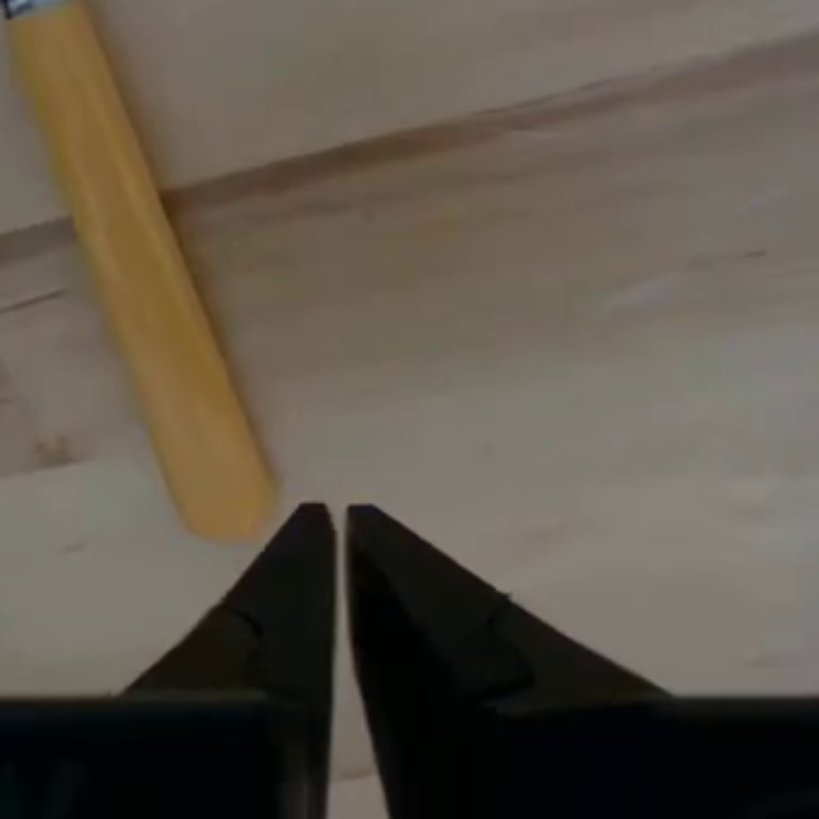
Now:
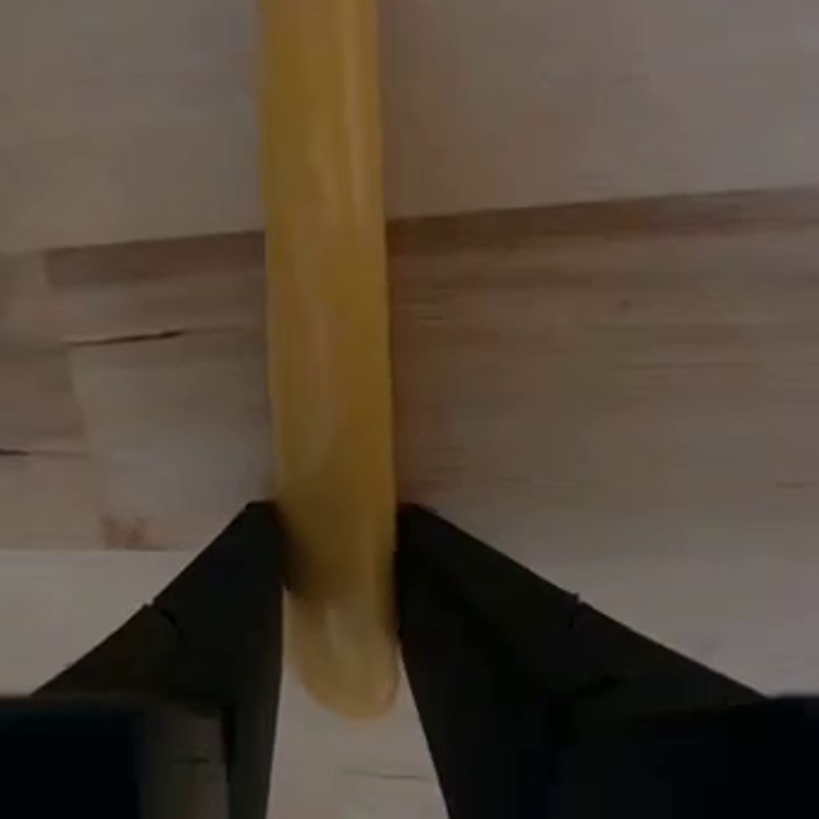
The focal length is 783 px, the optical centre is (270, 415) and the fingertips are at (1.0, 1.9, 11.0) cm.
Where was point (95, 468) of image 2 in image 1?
[22, 407]
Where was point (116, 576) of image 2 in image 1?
[51, 494]
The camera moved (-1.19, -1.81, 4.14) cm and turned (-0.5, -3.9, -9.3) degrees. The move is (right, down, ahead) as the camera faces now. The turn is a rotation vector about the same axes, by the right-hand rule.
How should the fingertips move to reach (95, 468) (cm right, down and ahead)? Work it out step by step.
In image 1: (22, 407)
Lens distortion: small
Corrected for the turn = (22, 407) rotated by (0.5, 3.9, 9.3) degrees = (84, 365)
Disparity in y = 365 - 468 = -103 px
Pixels from centre = 365 - 415 = -50 px
Depth = (focal length × move down - pixels from centre × move ahead) / disparity = (783 × (-1.81) - (-50) × 4.14) / (-103) = (-1417.23 - (-207)) / (-103) = -1210.23 / (-103) = 11.7 cm
Right of the camera = (x - centre x) × depth / focal length = (95 - 270) × 11.7 / 783 = -2.6 cm
Down from the camera = (y - centre y) × depth / focal length = (468 - 415) × 11.7 / 783 = 0.8 cm
From the fingertips = (right, down, depth) - fingertips = (-2.6, 0.8, 11.7) - (1.0, 1.9, 11.0) = (-3.6, -1.1, 0.7) cm
Between the fingers? maybe
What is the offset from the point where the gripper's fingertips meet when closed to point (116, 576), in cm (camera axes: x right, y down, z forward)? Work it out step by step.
In image 1: (51, 494)
Lens distortion: small
Corrected for the turn = (51, 494) rotated by (0.5, 3.9, 9.3) degrees = (98, 454)
Disparity in y = 454 - 576 = -122 px
Pixels from centre = 454 - 415 = 39 px
Depth = (focal length × move down - pixels from centre × move ahead) / disparity = (783 × (-1.81) - 39 × 4.14) / (-122) = (-1417.23 - 161.46) / (-122) = -1578.69 / (-122) = 12.9 cm
Right of the camera = (x - centre x) × depth / focal length = (116 - 270) × 12.9 / 783 = -2.5 cm
Down from the camera = (y - centre y) × depth / focal length = (576 - 415) × 12.9 / 783 = 2.7 cm
From the fingertips = (right, down, depth) - fingertips = (-2.5, 2.7, 12.9) - (1.0, 1.9, 11.0) = (-3.5, 0.8, 1.9) cm
Between the fingers? no
